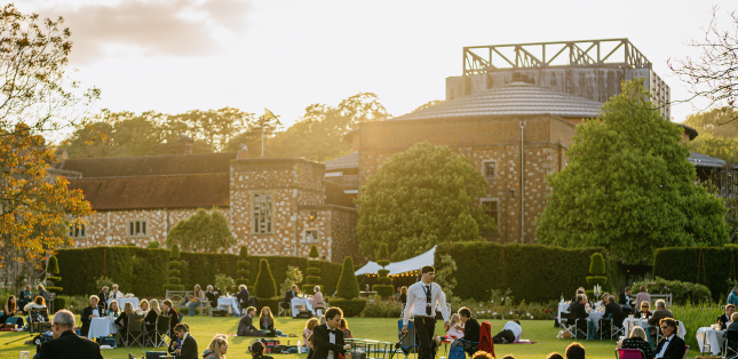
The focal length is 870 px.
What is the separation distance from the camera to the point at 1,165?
2699cm

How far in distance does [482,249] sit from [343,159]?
31.5 metres

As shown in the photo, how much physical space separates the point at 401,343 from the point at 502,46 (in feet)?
176

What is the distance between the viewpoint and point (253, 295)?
3302 cm

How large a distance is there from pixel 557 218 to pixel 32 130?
84.1 ft

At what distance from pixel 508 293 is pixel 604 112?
44.6 ft

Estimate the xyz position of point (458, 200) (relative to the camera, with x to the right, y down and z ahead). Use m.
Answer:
(4.70, 1.13, 46.66)

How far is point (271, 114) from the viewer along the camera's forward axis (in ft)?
170

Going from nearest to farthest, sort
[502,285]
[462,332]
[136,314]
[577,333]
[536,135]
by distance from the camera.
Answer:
[462,332]
[136,314]
[577,333]
[502,285]
[536,135]

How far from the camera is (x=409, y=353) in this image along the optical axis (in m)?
15.9

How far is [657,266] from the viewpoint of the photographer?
34396mm

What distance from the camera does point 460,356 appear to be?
47.9 ft

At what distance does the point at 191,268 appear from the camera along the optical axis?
3884 cm

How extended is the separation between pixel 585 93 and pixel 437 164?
21.1 m

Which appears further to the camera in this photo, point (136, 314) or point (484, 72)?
point (484, 72)

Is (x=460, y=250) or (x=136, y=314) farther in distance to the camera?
(x=460, y=250)

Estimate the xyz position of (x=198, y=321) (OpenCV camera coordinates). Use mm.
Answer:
(-5361, 4483, 26879)

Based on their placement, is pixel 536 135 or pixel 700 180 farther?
pixel 700 180

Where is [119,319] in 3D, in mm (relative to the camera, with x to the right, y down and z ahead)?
(-5356, 3011, 18219)

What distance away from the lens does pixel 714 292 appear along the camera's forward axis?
33940 mm

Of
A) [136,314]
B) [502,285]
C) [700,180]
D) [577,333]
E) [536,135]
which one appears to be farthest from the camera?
[700,180]

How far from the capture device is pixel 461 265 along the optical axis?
1352 inches

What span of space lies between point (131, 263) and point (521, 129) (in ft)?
80.8
